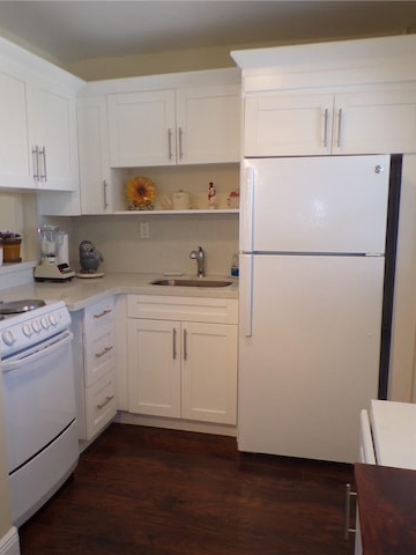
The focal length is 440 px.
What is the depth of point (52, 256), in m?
2.920
